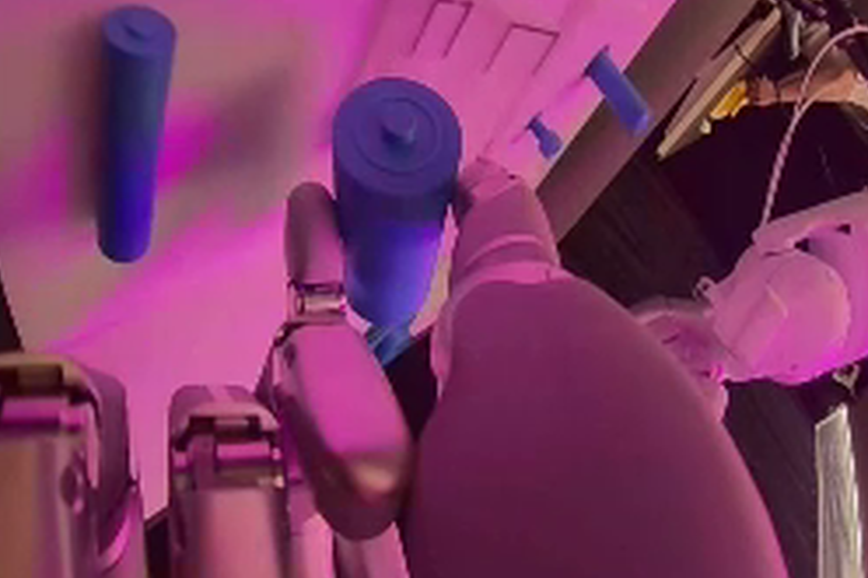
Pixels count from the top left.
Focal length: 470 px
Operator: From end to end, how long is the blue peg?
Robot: 48 mm
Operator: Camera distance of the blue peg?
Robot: 78 mm
